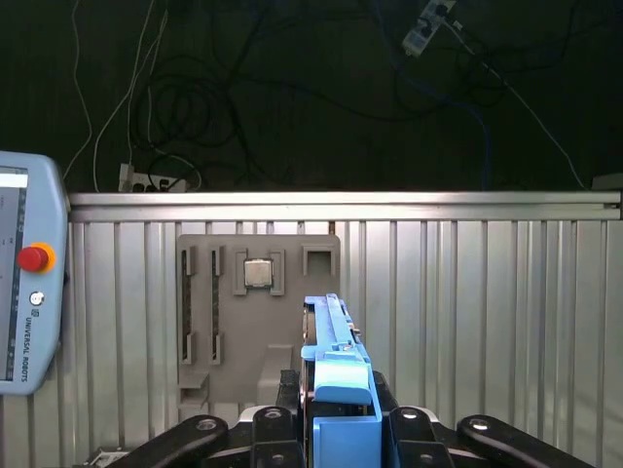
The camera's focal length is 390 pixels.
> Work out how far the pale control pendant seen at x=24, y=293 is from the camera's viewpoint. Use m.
That's 0.464 m.
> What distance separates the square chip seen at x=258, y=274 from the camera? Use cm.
Around 48.0 cm.
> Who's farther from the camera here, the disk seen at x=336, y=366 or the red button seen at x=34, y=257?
Probably the red button.
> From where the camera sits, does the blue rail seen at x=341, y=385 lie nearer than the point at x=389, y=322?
Yes
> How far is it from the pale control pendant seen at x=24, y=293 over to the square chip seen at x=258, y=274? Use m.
About 0.285 m, straight-line.
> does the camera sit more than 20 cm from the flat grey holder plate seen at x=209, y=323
Yes
